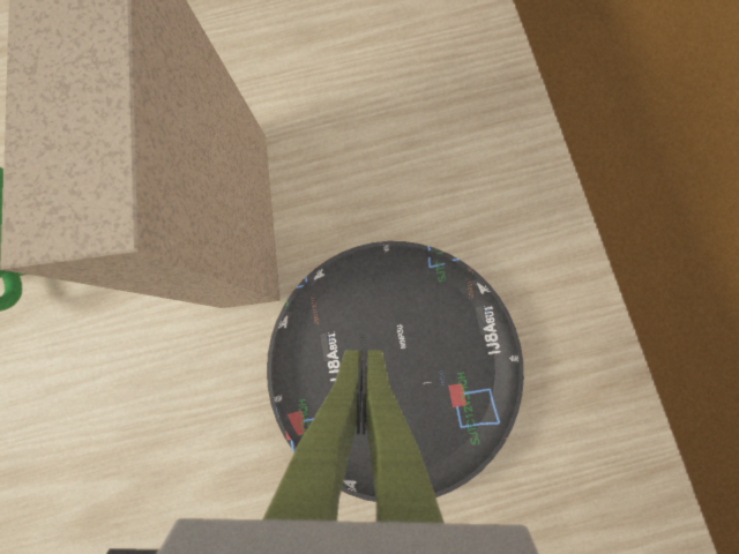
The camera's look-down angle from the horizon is 81°.
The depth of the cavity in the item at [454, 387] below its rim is 15 mm.
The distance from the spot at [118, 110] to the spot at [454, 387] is 244 mm.
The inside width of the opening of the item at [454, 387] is 169 mm.
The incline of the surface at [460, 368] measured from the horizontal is 0°.
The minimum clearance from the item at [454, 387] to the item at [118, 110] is 9 mm.
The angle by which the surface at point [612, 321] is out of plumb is 90°.
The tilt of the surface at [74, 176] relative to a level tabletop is 0°.
